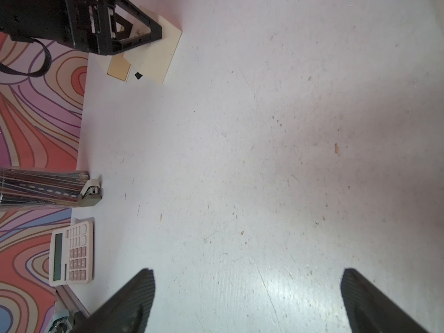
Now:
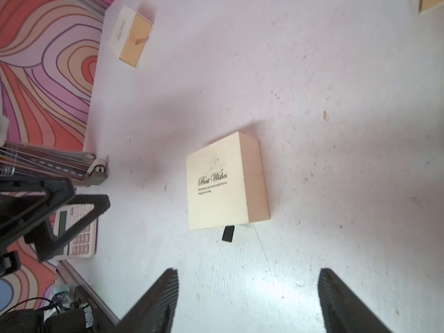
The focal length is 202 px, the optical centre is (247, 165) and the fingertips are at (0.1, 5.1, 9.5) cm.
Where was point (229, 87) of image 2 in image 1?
[225, 109]
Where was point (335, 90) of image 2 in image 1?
[348, 120]
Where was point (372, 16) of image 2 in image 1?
[390, 32]
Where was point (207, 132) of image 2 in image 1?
[203, 158]
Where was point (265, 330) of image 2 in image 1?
out of view
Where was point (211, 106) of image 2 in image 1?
[206, 129]
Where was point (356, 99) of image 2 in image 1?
[374, 132]
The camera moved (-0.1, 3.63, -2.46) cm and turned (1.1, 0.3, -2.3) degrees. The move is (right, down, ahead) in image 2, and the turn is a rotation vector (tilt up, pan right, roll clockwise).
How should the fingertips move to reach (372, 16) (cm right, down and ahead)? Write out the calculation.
Match in image 1: (390, 32)
Lens distortion: small, but non-square pixels can throw off triangulation
Depth by eye ≈ 17.2 cm
Right of the camera ≈ 10.7 cm
Down from the camera ≈ -11.8 cm
Offset = (right, down, depth) - fingertips = (10.7, -11.8, 17.2) - (0.1, 5.1, 9.5) = (10.6, -16.9, 7.7) cm
Between the fingers? no
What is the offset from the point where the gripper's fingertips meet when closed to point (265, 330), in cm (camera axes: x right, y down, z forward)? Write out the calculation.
Match in image 1: out of view, so can't triangulate
Depth by eye ≈ 18.7 cm
Right of the camera ≈ 1.7 cm
Down from the camera ≈ 14.3 cm
Offset = (right, down, depth) - fingertips = (1.7, 14.3, 18.7) - (0.1, 5.1, 9.5) = (1.6, 9.2, 9.2) cm
Between the fingers? no
